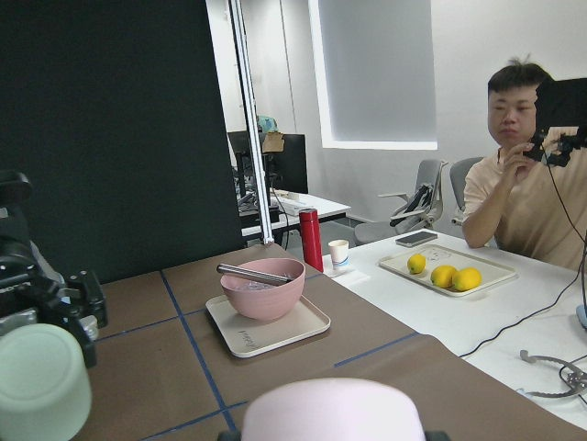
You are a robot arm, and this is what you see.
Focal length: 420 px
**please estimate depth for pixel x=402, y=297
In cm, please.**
Approximately 122.7 cm.

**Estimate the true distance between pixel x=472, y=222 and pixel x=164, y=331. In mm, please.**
Approximately 1112 mm.

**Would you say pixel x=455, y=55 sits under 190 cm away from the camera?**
No.

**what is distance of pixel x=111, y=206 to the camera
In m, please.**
Approximately 1.348 m.

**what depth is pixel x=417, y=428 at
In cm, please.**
Approximately 12.2 cm.

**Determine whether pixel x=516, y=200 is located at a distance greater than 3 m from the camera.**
No.

